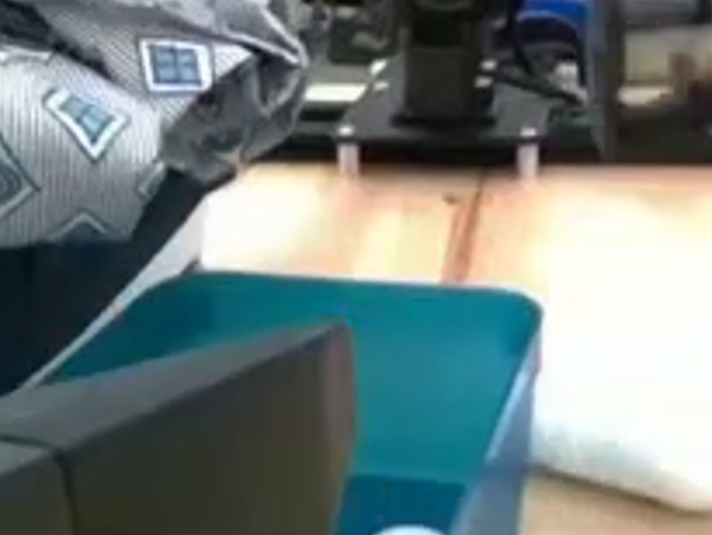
Looking at the surface at (349, 251) and the surface at (651, 359), what sits nearer the lens is the surface at (651, 359).
From the viewpoint of this photo, the surface at (345, 203) is 0.633 m away.
The scene depth at the surface at (654, 168) is 0.649 m.
The estimated distance from the surface at (654, 168) to the surface at (550, 425) is 0.318 m.
Between the surface at (81, 415) and the surface at (550, 425), the one more in the foreground is the surface at (81, 415).
The surface at (515, 481) sits 0.323 m from the camera.
The distance of the surface at (515, 481) from the surface at (345, 203) is about 0.329 m.
